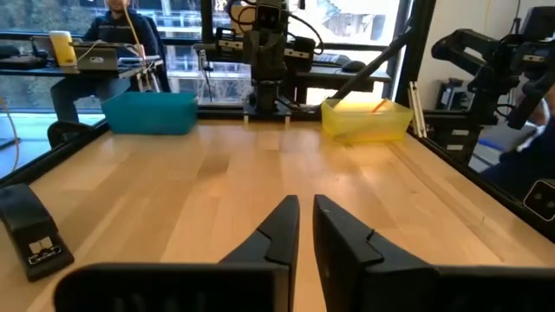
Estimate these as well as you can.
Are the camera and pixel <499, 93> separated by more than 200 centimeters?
no
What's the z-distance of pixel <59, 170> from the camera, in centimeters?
45.7 centimeters
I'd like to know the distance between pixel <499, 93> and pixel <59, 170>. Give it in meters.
1.010 meters
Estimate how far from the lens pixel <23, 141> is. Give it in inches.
102.6 inches
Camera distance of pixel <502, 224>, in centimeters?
37.2 centimeters
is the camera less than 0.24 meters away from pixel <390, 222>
no
